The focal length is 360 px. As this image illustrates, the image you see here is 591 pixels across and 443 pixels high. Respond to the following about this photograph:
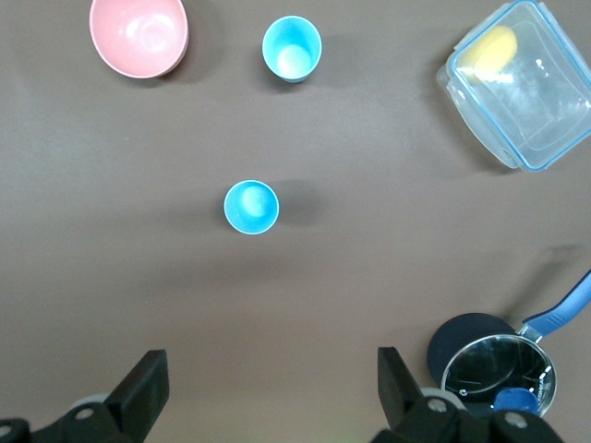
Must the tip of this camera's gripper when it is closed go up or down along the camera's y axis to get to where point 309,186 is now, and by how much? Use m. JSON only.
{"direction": "up", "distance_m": 0.117}

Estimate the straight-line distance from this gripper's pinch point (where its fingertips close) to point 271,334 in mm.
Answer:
479

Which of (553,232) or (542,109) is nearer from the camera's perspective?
(542,109)

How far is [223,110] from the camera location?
553 mm

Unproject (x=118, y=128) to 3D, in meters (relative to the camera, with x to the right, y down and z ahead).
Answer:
(-0.285, -0.150, 0.564)

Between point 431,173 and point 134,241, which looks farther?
point 134,241

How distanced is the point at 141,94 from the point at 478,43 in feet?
1.621

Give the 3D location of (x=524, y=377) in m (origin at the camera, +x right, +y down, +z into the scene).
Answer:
(0.356, 0.243, 0.554)

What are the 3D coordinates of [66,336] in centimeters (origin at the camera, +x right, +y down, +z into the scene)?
(-41.4, 20.4, 63.5)

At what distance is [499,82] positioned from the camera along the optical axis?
0.480m

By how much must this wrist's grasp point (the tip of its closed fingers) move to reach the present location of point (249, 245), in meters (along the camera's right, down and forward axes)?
(-0.069, -0.022, 0.429)

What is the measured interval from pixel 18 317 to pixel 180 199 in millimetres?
371

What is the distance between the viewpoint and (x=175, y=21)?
1.711 feet

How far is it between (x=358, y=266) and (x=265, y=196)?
0.192 m

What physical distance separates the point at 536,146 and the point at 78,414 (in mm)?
572

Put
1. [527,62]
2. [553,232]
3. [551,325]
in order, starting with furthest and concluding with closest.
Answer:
[553,232]
[551,325]
[527,62]

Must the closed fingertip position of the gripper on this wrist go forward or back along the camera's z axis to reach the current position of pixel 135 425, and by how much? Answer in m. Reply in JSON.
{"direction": "back", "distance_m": 0.045}

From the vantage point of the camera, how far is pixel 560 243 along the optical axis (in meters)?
0.575

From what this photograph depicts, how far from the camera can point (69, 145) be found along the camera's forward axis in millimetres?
571

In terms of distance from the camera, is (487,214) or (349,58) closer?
(349,58)

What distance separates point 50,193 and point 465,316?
72.4 cm

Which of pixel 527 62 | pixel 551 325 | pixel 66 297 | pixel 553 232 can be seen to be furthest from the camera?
pixel 66 297

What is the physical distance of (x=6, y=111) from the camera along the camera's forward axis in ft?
1.849

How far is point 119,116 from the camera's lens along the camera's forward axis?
1.839 ft

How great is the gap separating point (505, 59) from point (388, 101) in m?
0.162

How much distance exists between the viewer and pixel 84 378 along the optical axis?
25.62 inches

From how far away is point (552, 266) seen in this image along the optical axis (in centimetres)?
58.3
